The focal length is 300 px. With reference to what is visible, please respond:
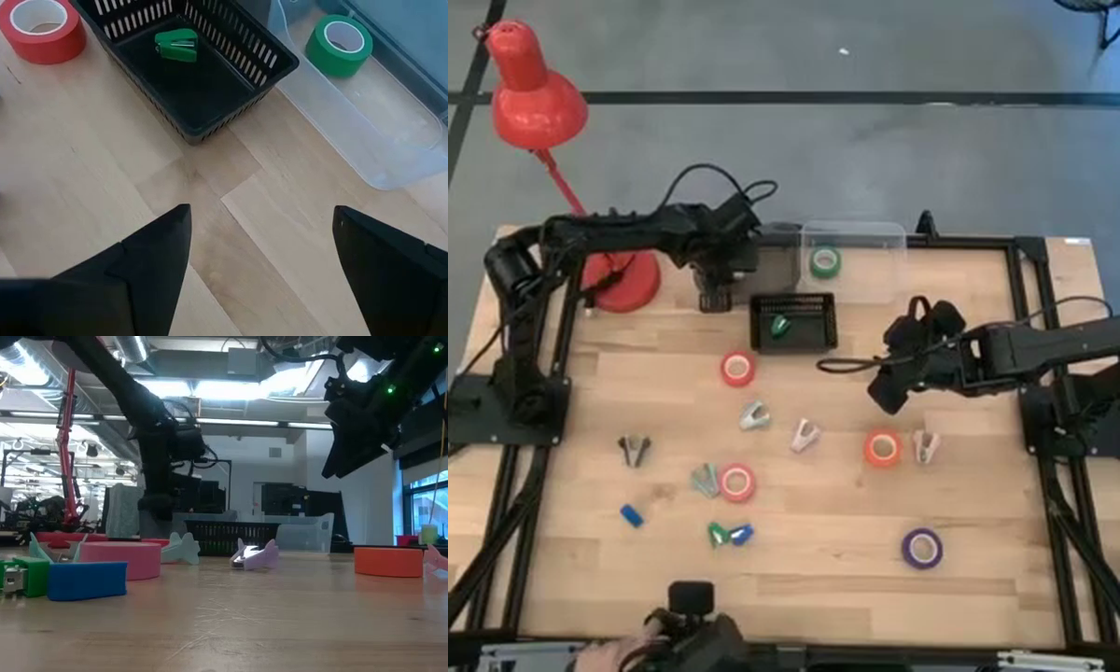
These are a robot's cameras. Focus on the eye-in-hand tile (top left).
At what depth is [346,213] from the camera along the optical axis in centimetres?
9.5

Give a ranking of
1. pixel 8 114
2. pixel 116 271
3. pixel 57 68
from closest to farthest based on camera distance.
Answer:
pixel 116 271, pixel 8 114, pixel 57 68

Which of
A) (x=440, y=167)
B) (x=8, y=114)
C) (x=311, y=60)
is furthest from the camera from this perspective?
(x=311, y=60)

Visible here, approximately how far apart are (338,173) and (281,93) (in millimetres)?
93

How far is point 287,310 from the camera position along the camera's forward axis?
0.712ft

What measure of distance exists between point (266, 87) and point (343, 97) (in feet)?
0.197

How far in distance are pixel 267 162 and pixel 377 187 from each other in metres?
0.101

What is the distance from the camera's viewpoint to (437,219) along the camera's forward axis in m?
0.261

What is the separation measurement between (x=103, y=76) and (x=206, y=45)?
0.103 meters

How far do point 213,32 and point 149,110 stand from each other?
10.0 centimetres

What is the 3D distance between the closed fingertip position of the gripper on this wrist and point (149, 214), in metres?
0.144

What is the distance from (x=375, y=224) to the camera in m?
0.085

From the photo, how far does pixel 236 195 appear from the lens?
24.7 centimetres

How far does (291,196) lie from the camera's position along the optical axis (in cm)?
25.2

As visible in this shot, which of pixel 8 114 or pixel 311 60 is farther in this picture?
pixel 311 60

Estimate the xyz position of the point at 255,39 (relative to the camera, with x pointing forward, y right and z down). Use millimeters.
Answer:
(258, 27, -110)

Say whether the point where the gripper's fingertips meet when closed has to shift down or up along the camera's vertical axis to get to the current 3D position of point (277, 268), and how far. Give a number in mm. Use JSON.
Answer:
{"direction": "down", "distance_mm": 58}

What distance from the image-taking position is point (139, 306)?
6.4 centimetres

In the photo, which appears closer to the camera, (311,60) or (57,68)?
(57,68)

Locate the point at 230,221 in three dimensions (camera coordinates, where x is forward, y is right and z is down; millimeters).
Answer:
(238, 6, 41)

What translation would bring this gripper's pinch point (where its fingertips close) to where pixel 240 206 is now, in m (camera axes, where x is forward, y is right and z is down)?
(0.135, -0.002, 0.013)

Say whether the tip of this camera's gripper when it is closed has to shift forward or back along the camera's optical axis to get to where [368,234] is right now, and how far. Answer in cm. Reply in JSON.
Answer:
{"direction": "back", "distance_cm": 2.8}

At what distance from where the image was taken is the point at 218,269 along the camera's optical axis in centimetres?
22.3

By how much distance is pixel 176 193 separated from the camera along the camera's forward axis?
0.792 feet

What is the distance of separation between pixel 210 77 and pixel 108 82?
3.60 inches

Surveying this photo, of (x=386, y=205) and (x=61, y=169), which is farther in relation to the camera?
(x=386, y=205)

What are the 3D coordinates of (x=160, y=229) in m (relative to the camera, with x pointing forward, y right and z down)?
(0.083, -0.017, 0.017)
